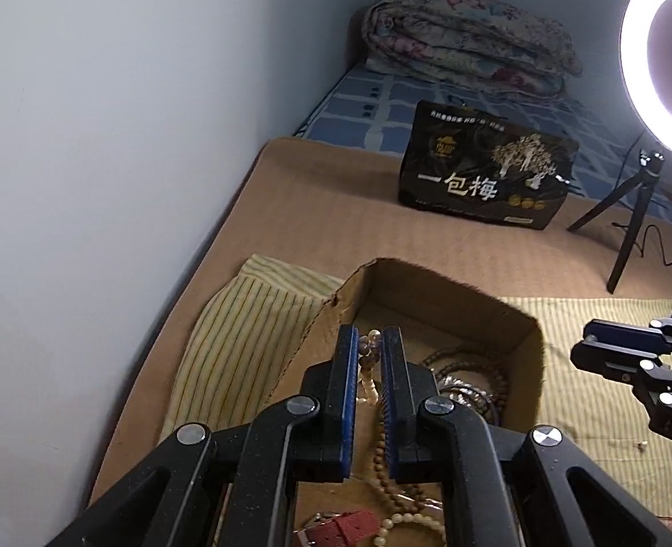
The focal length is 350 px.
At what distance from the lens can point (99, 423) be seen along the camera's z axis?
0.788 feet

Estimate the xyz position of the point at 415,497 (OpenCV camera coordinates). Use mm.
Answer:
(55, 168, 219)

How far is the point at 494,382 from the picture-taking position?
28.4cm

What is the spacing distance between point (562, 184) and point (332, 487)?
453 millimetres

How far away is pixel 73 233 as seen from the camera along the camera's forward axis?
0.655ft

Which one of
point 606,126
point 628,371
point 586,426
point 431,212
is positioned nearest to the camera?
point 628,371

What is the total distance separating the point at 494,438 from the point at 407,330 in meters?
0.252

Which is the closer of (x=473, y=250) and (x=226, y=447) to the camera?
(x=226, y=447)

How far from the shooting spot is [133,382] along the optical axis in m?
0.294

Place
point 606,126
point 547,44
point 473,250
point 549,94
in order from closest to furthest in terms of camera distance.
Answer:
point 473,250, point 547,44, point 549,94, point 606,126

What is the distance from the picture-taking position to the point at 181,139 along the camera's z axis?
0.308 m

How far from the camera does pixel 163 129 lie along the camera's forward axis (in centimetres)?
27.5

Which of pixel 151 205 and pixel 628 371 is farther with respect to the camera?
pixel 151 205

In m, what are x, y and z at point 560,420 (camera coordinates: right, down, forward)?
(0.206, 0.144, 0.261)

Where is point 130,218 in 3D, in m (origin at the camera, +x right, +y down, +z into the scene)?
(-0.178, -0.044, 0.263)

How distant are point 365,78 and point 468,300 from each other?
88.5 centimetres

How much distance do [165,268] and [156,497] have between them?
12.40 inches

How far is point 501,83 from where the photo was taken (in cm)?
91.7

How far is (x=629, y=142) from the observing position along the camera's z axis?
0.916m

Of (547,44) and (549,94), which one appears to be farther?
(549,94)

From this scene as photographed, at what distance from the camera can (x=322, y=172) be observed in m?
0.503

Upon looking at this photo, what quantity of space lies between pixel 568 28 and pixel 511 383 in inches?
62.36

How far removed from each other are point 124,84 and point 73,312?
175 millimetres
